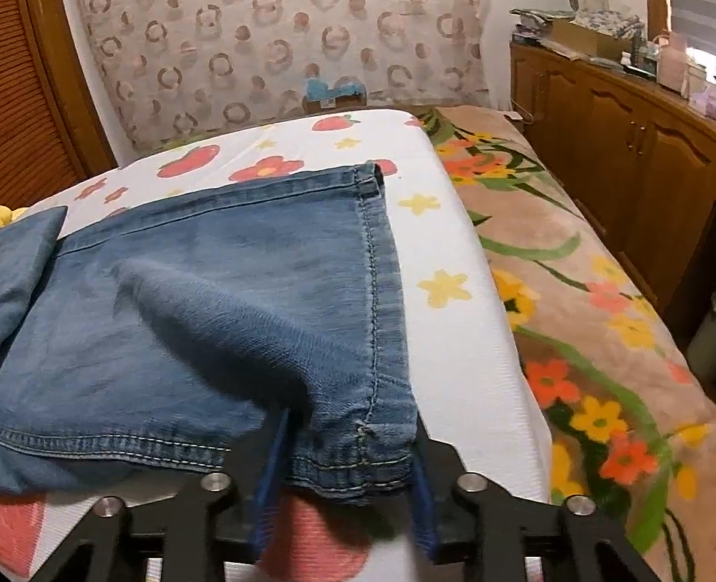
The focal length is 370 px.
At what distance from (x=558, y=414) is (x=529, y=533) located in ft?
1.146

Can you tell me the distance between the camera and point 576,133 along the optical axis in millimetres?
1292

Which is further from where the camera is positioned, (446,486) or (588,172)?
(588,172)

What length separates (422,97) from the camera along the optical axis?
1.865 meters

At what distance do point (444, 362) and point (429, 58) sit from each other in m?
2.063

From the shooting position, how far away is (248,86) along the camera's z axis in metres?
1.812

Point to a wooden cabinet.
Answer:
(644,150)

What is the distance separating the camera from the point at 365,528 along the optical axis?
108mm

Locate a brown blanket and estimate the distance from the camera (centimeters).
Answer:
(616, 341), 41.1 centimeters

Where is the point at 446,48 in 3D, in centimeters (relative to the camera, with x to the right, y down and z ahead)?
(48.5, -131.4, 166.6)

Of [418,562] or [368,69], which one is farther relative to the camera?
[368,69]

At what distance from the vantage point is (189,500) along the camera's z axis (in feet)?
0.214

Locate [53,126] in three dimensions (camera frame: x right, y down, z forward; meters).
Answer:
(-1.091, -0.639, 0.928)

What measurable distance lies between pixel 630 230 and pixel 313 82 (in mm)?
1696

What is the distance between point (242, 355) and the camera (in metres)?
0.131

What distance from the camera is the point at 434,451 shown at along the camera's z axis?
9.4 centimetres

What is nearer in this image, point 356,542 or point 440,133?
point 356,542

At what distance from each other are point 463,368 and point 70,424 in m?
0.184

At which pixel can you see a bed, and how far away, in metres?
(472, 294), 0.177 metres

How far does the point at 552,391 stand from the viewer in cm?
37.4
